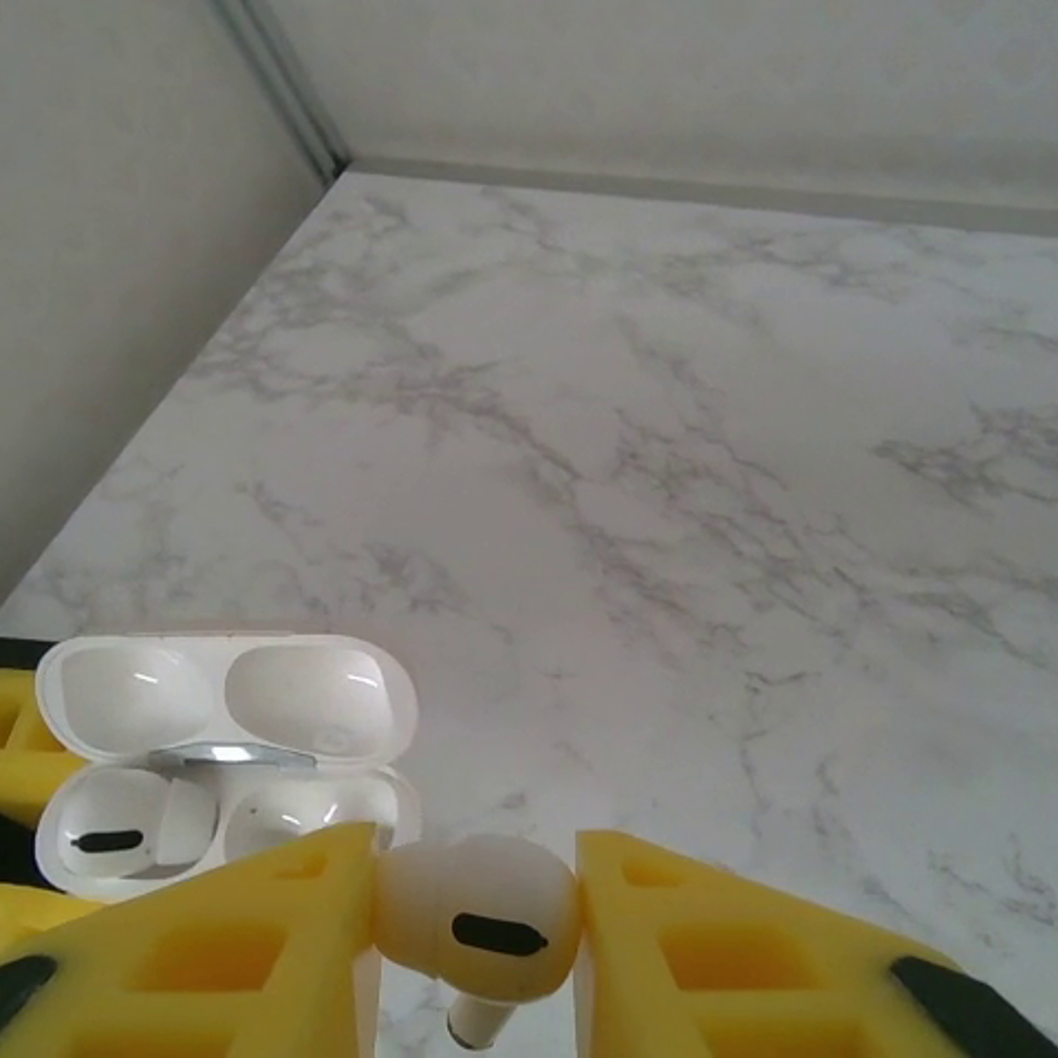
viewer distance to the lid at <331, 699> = 12cm
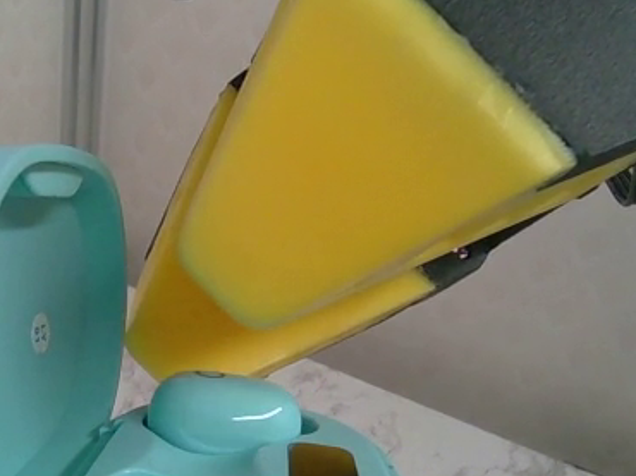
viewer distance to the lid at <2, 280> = 7cm
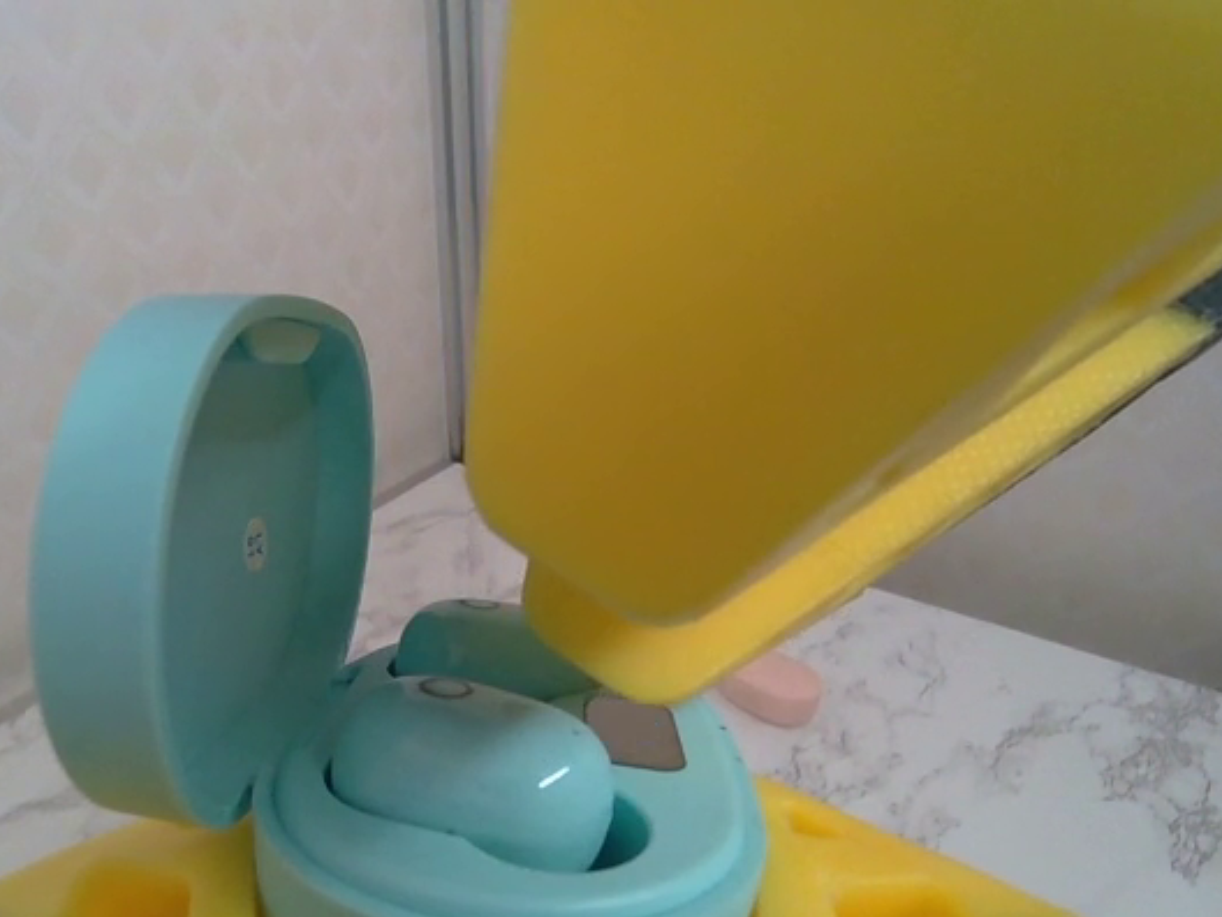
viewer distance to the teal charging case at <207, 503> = 7cm
